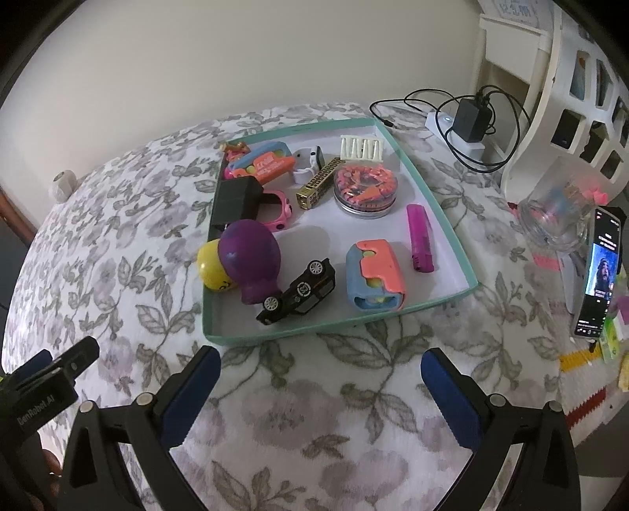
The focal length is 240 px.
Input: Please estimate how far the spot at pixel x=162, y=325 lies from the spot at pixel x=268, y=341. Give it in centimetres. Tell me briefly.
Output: Approximately 12.1 cm.
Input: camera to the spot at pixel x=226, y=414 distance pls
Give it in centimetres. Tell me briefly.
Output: 16.9 cm, roughly.
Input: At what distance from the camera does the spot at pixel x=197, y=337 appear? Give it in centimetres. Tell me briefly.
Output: Estimated at 20.4 cm.
